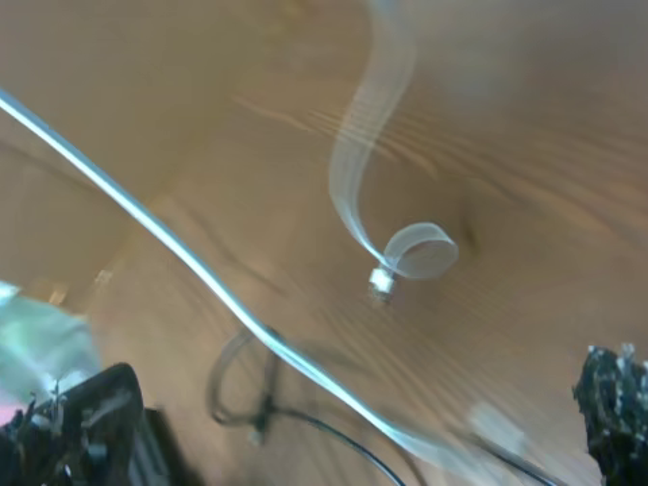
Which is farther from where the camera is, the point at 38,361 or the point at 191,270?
the point at 38,361

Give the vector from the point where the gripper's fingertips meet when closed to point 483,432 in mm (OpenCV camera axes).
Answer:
(102, 92, 191)

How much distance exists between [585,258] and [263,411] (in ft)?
1.00

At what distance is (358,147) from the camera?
1.624ft

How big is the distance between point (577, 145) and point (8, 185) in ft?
2.45

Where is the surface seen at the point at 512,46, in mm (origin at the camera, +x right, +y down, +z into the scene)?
(185, -193, 417)

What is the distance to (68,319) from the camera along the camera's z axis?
803mm

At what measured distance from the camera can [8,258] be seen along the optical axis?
2.327 feet

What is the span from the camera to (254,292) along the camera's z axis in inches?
19.70

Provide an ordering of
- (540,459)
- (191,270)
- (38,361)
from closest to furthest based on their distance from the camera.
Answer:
1. (540,459)
2. (191,270)
3. (38,361)

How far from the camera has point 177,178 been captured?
763mm

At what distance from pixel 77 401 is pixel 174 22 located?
756 millimetres

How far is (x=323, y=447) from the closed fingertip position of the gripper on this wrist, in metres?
0.29

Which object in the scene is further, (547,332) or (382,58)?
(382,58)

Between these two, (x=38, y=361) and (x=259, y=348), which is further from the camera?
(x=38, y=361)

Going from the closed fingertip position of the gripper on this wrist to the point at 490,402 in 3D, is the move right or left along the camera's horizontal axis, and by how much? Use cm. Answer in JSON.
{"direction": "right", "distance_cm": 10.9}

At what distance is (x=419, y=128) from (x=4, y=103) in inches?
22.64

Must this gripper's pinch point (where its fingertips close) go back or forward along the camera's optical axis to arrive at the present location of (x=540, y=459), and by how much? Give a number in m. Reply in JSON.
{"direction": "forward", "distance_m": 0.164}

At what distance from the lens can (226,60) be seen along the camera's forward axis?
2.509 feet

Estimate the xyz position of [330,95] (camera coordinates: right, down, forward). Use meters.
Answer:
(0.009, -0.196, 0.579)

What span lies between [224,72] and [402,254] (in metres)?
0.55

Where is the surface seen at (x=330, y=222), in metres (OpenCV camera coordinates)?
(0.007, -0.022, 0.471)

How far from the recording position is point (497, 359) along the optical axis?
0.30 m

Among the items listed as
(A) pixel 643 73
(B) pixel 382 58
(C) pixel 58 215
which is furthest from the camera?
(C) pixel 58 215

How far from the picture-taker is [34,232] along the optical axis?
0.71 m

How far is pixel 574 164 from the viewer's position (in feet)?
1.07

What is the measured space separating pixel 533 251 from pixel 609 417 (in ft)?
0.86
